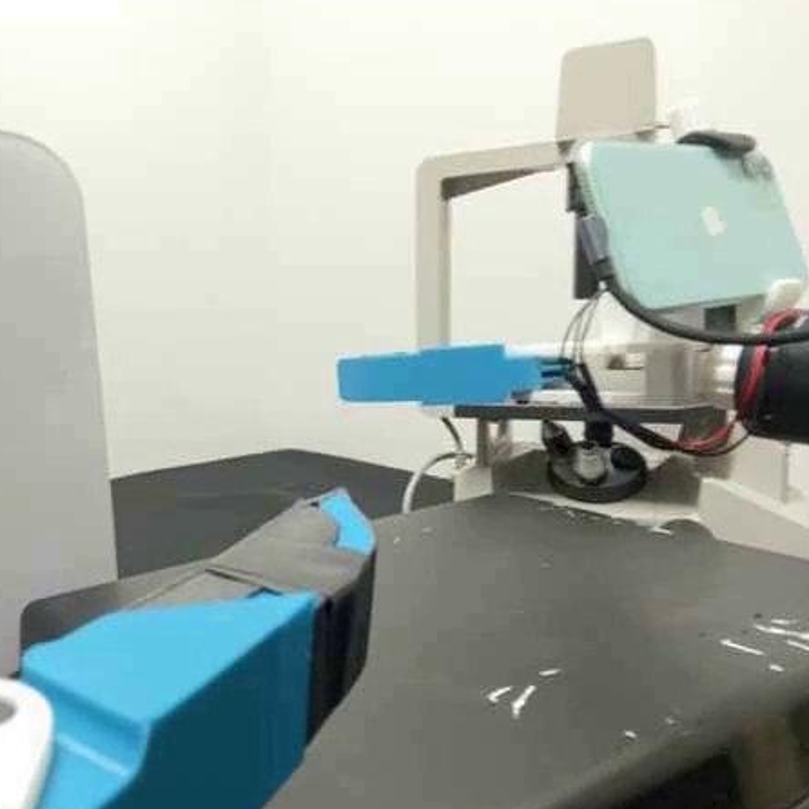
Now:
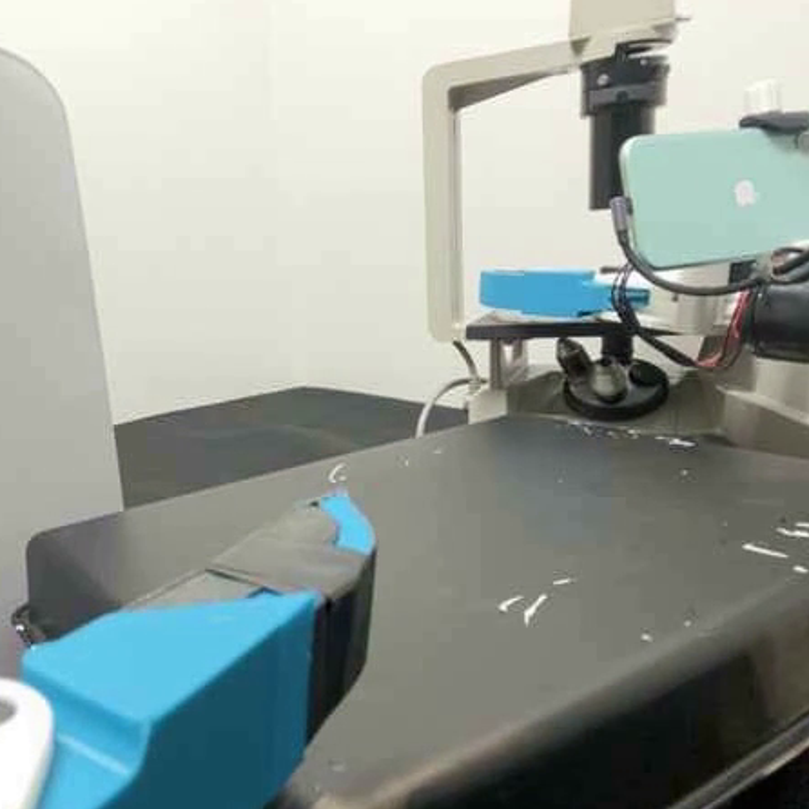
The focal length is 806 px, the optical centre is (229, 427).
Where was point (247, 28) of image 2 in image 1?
[247, 105]
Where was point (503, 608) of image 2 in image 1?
[492, 699]
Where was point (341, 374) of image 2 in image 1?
[329, 439]
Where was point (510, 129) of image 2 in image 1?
[497, 212]
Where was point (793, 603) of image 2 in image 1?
[771, 701]
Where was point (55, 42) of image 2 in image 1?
[62, 111]
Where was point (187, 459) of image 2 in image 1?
[174, 520]
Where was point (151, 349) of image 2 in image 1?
[142, 407]
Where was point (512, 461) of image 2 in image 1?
[499, 544]
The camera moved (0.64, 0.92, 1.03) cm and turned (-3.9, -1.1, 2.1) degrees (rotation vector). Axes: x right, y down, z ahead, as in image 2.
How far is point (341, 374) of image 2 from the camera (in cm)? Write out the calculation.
Same point in image 1: (329, 439)
Lens distortion: small
With the camera's turn undone = (329, 439) rotated by (3.9, 1.1, -2.1) degrees = (344, 380)
Parallax in y = 380 - 374 = 6 px, too small to triangulate
Estimated depth ~ 146.6 cm
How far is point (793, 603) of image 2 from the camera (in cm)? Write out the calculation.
Same point in image 1: (771, 701)
Lens distortion: too large to triangulate
Estimated depth ~ 26.8 cm
